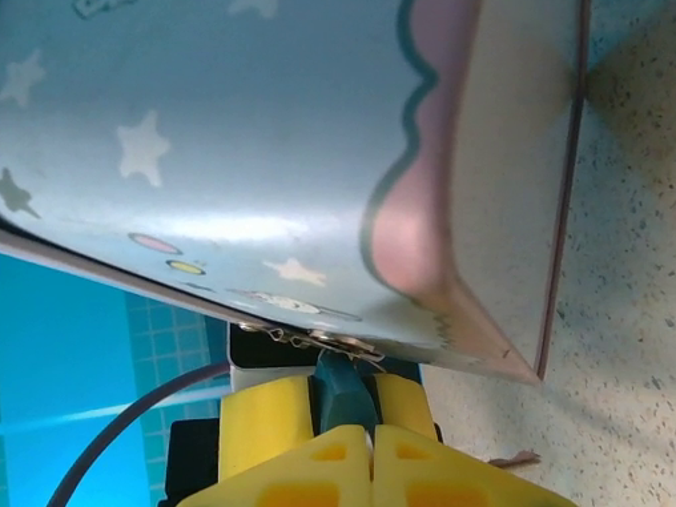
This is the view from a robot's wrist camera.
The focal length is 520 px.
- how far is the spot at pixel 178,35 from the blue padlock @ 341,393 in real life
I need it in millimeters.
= 70
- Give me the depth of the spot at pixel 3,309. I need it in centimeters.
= 77.7
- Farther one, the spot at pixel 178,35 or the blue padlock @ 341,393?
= blue padlock @ 341,393
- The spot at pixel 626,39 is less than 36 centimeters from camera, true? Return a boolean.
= true
